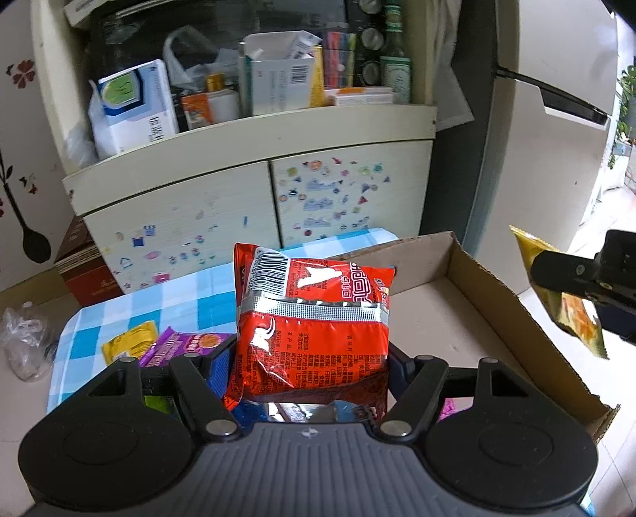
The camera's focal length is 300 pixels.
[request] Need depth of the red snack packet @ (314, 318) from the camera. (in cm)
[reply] Roughly 12.0 cm from the viewpoint.
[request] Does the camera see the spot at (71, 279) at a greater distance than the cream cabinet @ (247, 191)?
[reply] yes
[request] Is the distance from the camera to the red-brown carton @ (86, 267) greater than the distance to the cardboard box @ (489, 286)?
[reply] yes
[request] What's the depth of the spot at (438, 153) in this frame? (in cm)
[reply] The spot at (438, 153) sits about 48.6 cm away.
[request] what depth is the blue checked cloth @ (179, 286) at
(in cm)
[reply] That's 39.5 cm.
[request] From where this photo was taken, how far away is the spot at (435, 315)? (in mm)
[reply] It's about 315 mm away.
